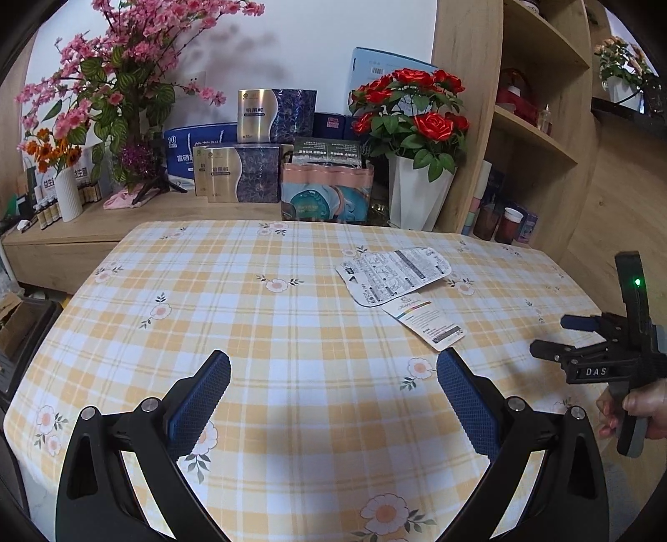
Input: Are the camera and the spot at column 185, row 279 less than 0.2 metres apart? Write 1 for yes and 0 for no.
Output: 0
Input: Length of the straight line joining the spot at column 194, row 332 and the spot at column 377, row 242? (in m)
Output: 0.371 metres.
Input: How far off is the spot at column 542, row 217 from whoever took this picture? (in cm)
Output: 65.9 centimetres.
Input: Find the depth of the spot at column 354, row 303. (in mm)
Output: 347 millimetres.
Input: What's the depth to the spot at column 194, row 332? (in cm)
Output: 26.6 centimetres.
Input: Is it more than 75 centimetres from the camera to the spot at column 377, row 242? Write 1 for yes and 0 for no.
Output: 0
